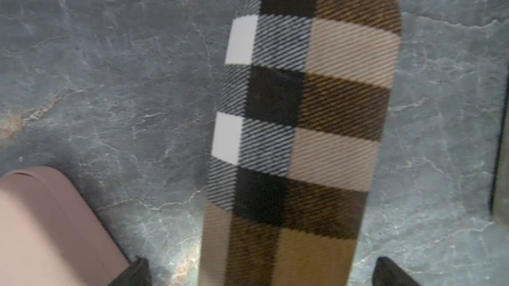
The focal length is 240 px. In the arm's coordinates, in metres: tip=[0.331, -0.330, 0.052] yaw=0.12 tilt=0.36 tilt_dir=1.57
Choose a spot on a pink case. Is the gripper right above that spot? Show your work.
Pink case: at (16, 254)
Where the gripper would land: (253, 228)
Error right in the image ~ -0.100 m
Error up in the image ~ 0.004 m
Image right, in the arm's axes = (cos(yaw), sin(yaw)) = (cos(0.12), sin(0.12)) = (0.993, 0.120)
Image up, in the arm's axes = (-sin(yaw), cos(yaw)) = (-0.120, 0.993)
Move = error right * image right + error up * image up = -0.100 * (0.993, 0.120) + 0.004 * (-0.120, 0.993) = (-0.100, -0.008) m
Goal = tip + move = (0.331, -0.330) + (-0.100, -0.008) = (0.231, -0.338) m
Length of the move = sqrt((-0.100)**2 + (-0.008)**2) = 0.100 m
Lined up (within 0.02 m)? 0.100 >= 0.02, so no
